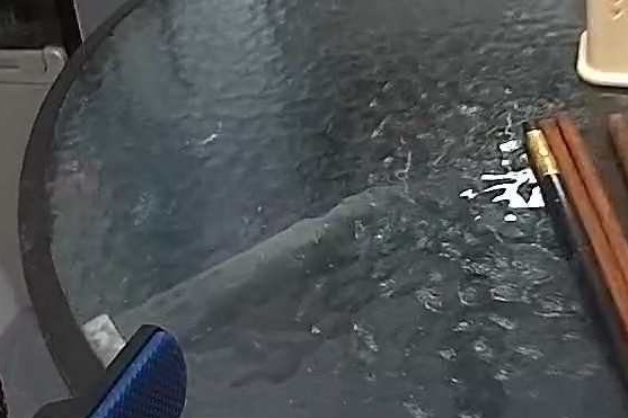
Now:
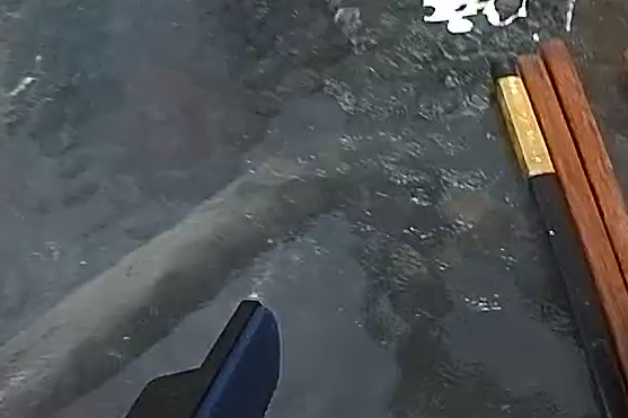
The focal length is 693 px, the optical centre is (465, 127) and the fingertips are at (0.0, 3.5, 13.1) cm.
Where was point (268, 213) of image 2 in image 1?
[342, 230]
